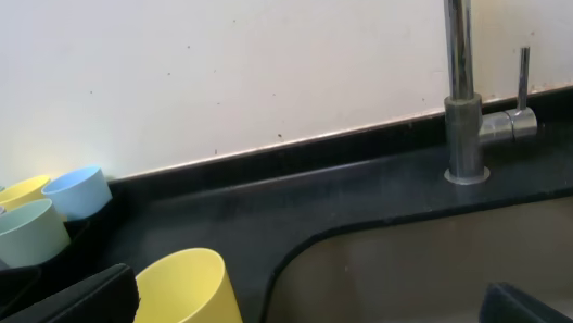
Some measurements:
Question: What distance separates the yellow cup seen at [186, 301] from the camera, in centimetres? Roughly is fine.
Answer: That's 27 cm.

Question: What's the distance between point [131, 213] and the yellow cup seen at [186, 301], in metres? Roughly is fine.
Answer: Somewhere around 0.31 m.

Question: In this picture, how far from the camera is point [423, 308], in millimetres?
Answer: Approximately 396 mm.

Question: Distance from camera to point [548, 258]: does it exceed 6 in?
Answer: yes

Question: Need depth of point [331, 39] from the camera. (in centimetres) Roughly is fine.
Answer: Looks like 44 cm.

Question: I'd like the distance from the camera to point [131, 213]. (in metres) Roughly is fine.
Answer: It's roughly 0.54 m from the lens.

